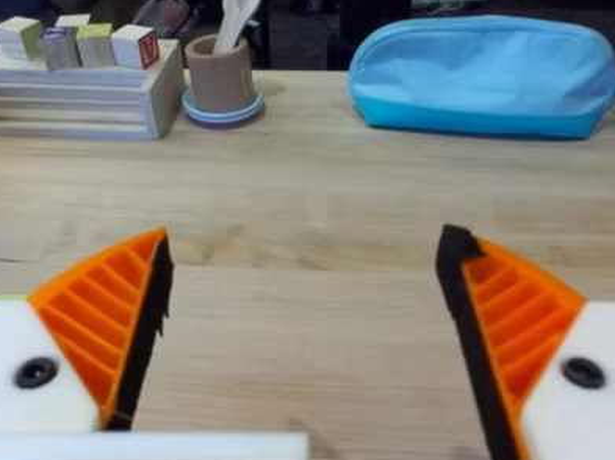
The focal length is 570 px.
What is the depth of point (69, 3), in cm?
201.9
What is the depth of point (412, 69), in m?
0.520
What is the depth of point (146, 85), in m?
0.508
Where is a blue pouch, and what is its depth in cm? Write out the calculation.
Location: (493, 75)
Edge pixels: (483, 134), (488, 16)
Apparent size = √((488 − 483)² + (134 − 16)²) = 118 px
True size ≈ 10.1 cm
Distance from the camera = focal length × true size / apparent size = 570 × 10.1 / 118 = 48.8 cm
